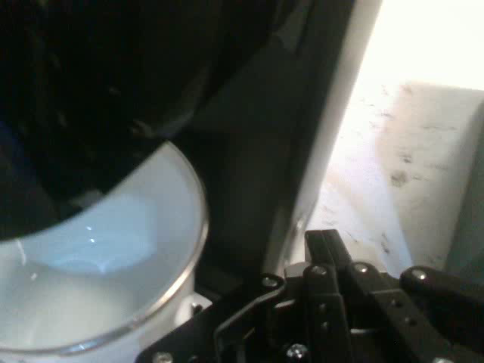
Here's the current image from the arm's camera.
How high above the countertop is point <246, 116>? roughly 13.0 cm
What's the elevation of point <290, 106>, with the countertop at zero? roughly 13.9 cm
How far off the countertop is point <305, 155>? roughly 11.8 cm
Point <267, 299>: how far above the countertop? roughly 10.7 cm
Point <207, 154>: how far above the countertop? roughly 10.7 cm
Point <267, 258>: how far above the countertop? roughly 5.7 cm
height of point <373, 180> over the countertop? roughly 0.0 cm
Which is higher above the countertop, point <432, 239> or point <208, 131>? point <208, 131>
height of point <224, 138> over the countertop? roughly 11.8 cm
